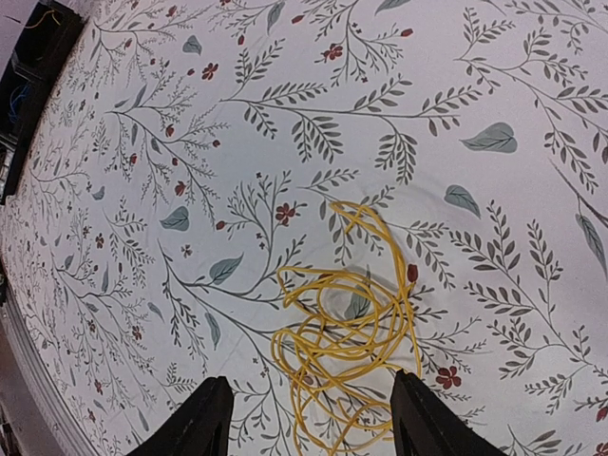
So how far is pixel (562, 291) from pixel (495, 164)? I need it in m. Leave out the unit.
0.079
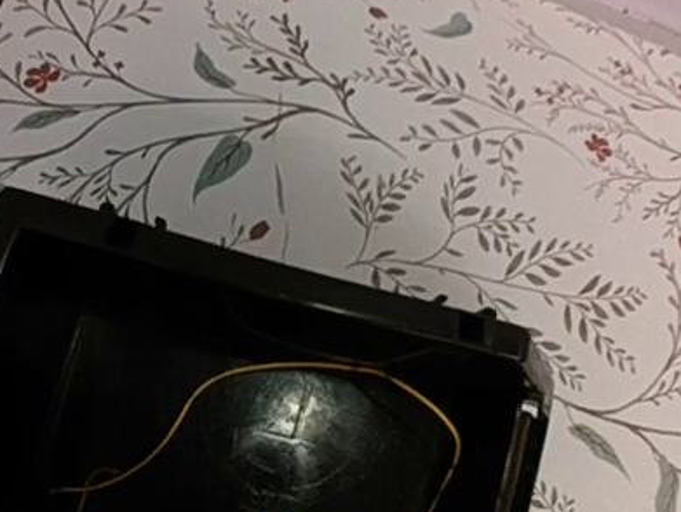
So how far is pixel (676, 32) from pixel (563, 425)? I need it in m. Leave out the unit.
0.262
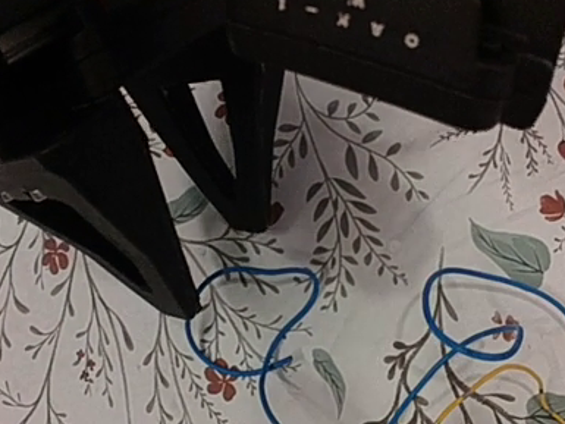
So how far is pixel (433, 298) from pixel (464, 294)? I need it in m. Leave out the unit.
0.011
